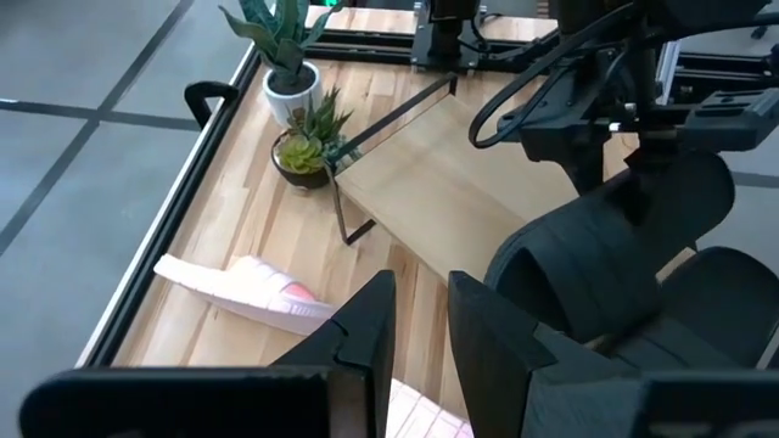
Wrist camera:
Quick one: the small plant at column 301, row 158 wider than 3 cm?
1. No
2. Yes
2
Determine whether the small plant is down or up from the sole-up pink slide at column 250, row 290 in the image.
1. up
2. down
1
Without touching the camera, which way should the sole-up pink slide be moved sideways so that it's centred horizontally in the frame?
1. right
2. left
1
